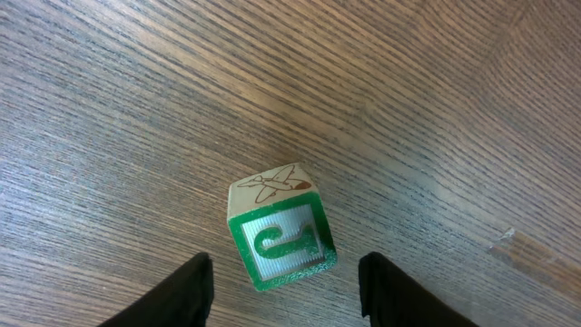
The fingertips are 32 millimetres off the tabletop.
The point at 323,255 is 33 millimetres above the tabletop.
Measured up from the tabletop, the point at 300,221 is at 32 millimetres.
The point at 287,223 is 32 millimetres above the tabletop.
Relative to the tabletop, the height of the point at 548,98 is 0 millimetres.
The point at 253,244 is 31 millimetres above the tabletop.
